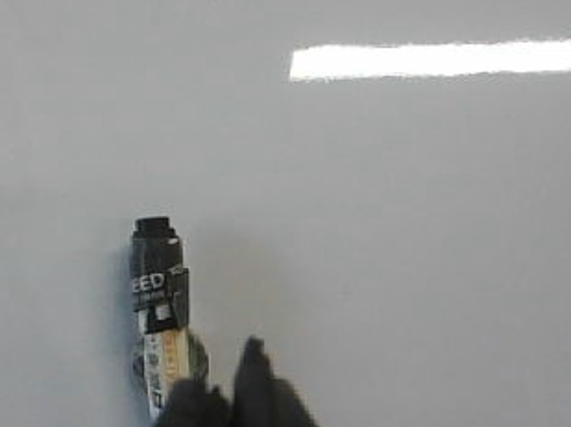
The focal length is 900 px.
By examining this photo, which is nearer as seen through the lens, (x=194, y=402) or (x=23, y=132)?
(x=194, y=402)

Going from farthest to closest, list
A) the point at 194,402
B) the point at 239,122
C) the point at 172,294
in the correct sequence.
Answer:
the point at 239,122, the point at 172,294, the point at 194,402

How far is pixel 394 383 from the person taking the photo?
36.4 centimetres

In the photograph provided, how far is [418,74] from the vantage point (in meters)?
0.354

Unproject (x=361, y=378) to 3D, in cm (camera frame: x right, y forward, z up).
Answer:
(3.0, 36.3, -6.6)

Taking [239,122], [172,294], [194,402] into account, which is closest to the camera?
[194,402]

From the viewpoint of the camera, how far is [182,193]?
35.2cm

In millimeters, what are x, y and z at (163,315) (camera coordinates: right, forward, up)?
(-45, 330, -37)

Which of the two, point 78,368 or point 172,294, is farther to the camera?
point 78,368

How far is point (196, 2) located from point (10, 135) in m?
0.088

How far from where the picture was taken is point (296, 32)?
35.0cm

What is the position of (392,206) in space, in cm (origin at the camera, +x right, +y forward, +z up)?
(4.2, 35.7, 0.3)

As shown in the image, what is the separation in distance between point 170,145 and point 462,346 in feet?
0.460

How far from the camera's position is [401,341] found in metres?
0.362

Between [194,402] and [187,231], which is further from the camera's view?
[187,231]

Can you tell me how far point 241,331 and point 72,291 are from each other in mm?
68

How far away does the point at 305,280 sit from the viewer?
35.8 centimetres

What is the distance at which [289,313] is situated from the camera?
0.359m

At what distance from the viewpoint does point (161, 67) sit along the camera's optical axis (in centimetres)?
34.8

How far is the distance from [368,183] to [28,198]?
0.436 feet

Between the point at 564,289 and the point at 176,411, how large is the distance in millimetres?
282

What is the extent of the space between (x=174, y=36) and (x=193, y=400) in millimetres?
254

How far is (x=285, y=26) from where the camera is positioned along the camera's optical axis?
0.349 metres
